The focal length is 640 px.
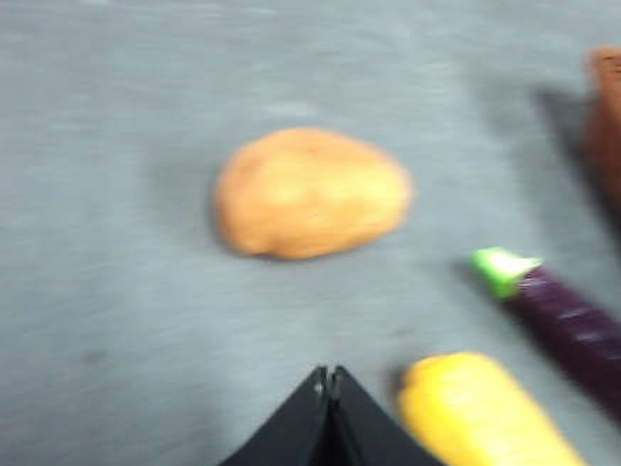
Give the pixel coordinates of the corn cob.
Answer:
(498,432)

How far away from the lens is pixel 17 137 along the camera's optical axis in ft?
1.079

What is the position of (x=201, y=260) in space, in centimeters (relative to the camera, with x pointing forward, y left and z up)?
(31.2, 5.3, -1.3)

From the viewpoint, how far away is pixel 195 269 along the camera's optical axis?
0.308 meters

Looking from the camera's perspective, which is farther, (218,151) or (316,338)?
(218,151)

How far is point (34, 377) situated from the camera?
0.815 ft

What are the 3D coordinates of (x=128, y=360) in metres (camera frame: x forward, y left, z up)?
(0.265, 0.074, -0.052)

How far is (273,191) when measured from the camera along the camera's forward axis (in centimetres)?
28.6

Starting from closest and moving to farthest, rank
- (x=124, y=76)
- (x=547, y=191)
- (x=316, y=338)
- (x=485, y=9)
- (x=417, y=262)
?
(x=316, y=338)
(x=417, y=262)
(x=124, y=76)
(x=547, y=191)
(x=485, y=9)

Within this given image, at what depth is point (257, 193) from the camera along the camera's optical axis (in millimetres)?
288

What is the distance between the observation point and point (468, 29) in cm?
58.4

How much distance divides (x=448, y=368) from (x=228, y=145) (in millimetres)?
185

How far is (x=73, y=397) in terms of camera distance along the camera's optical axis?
24.8cm

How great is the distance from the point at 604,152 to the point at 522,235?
0.125 meters

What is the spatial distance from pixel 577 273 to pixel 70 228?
29.5 centimetres

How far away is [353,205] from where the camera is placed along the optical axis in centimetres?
30.0

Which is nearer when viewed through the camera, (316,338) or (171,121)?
(316,338)

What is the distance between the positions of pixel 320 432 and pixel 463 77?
463mm
